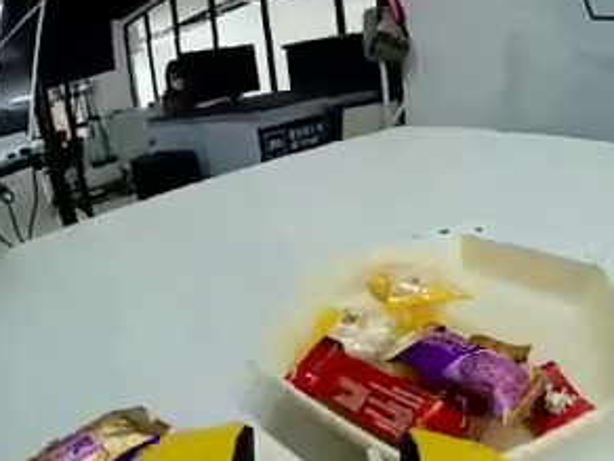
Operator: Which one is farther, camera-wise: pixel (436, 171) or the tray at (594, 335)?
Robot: pixel (436, 171)
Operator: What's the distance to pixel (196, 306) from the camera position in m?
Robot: 0.338 meters
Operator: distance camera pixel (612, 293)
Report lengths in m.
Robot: 0.212 meters
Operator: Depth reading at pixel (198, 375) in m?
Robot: 0.254 meters
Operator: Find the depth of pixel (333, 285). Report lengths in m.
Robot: 0.285 meters
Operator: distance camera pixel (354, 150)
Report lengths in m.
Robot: 0.852 meters
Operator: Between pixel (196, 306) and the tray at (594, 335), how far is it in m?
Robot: 0.282 meters
